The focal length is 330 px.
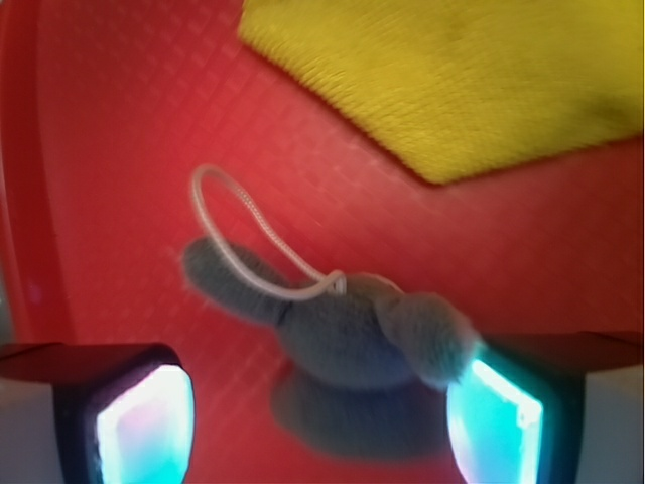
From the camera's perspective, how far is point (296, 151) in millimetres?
140

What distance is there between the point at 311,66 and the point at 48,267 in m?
0.17

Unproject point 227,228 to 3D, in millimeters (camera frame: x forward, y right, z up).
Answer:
(151, -36, 8)

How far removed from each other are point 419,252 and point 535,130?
0.06 metres

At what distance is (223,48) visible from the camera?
140mm

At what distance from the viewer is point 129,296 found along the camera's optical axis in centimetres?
16.8

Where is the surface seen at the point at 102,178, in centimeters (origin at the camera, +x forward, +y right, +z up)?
(16.2, -10.2, 3.4)

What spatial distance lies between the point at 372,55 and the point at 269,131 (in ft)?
0.17

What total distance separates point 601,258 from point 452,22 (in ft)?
0.35

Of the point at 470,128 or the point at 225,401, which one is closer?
the point at 470,128

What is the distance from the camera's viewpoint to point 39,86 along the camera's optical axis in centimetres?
16.2

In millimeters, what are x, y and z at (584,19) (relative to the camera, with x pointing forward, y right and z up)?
(101, 98, 80)

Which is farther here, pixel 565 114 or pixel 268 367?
pixel 268 367

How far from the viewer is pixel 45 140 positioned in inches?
6.52

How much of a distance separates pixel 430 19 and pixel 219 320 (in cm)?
15.2

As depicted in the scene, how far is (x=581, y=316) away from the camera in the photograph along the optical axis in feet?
0.41

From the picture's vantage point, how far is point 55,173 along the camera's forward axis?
6.59 inches

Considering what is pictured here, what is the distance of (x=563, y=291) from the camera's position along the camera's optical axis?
0.12 meters

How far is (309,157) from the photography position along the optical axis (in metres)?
0.14

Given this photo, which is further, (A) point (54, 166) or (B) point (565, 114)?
(A) point (54, 166)

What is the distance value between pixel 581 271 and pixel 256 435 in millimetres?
160
